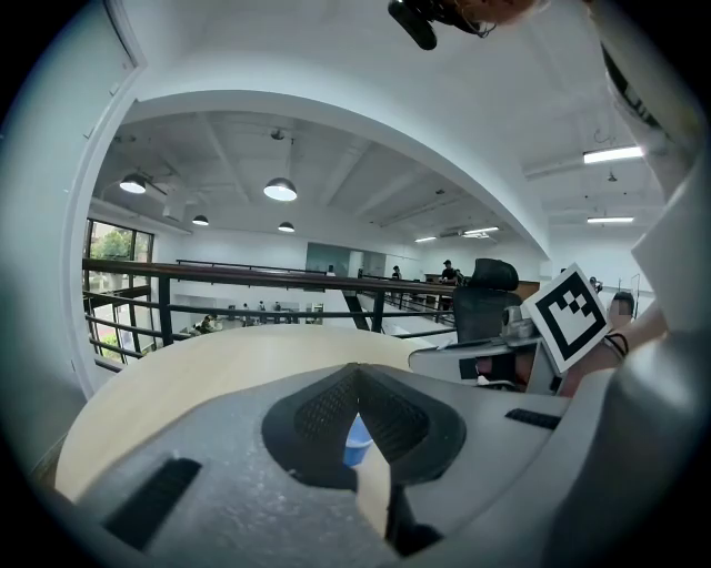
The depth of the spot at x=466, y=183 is 154.3 cm.
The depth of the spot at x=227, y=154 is 274.6 cm.
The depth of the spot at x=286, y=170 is 374.8 cm.
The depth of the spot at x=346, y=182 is 447.0 cm.
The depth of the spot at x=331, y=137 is 271.1 cm.
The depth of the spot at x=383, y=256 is 743.5 cm.
